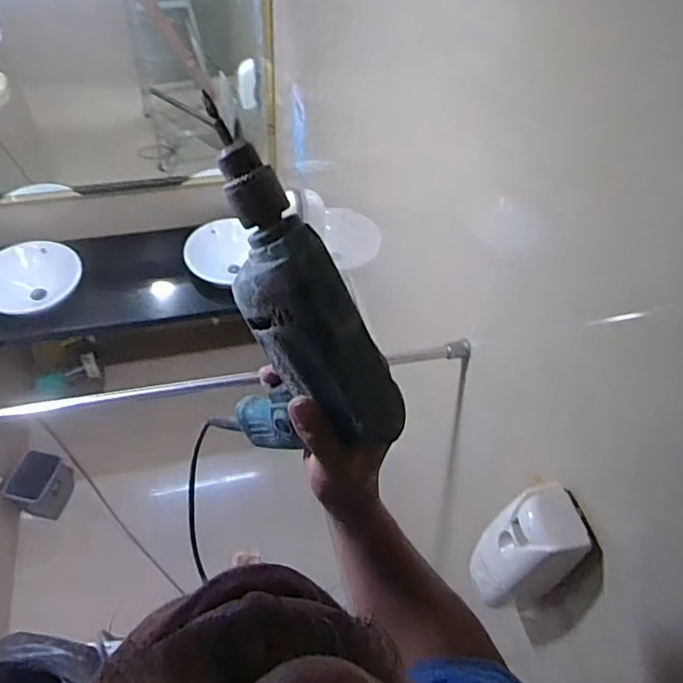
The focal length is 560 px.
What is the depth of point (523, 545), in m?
0.673
